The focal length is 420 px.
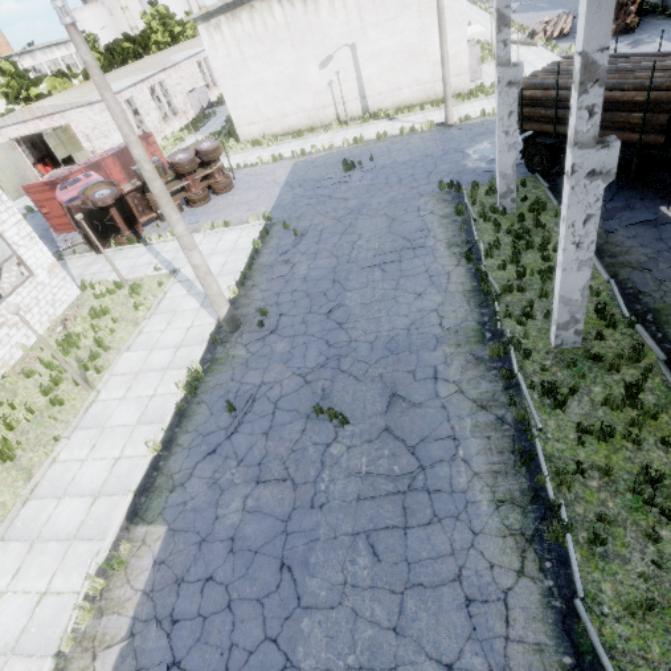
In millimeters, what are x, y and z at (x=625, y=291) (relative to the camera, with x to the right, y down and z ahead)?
(7666, -1176, 10869)

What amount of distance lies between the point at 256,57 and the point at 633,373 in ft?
93.3

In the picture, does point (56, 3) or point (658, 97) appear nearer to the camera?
point (56, 3)

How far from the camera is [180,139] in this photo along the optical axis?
36.4 metres

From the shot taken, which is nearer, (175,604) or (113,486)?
(175,604)

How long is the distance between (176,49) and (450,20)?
38.8 m

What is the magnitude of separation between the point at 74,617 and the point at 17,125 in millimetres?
38256

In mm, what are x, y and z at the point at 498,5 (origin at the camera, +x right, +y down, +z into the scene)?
(4508, -9120, 11021)

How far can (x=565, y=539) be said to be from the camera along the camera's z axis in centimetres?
692

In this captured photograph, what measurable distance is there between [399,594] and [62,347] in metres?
13.8

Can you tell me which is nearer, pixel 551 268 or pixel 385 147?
pixel 551 268

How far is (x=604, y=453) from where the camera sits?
8.06 metres

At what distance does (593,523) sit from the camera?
7.28 m

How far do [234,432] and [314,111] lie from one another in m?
25.4

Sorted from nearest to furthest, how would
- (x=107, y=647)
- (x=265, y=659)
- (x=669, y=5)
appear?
(x=265, y=659) < (x=107, y=647) < (x=669, y=5)

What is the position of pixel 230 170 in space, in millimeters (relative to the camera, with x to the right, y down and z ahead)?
(-6043, -9687, 24322)

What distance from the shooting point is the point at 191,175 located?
22.6 metres

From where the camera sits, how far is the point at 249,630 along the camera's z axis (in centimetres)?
755

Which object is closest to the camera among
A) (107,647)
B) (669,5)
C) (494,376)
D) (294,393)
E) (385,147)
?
(107,647)

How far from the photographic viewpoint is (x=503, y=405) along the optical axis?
30.8 feet

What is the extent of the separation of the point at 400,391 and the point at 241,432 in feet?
13.4

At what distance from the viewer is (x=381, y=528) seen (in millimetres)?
8173

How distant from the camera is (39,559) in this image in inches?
380
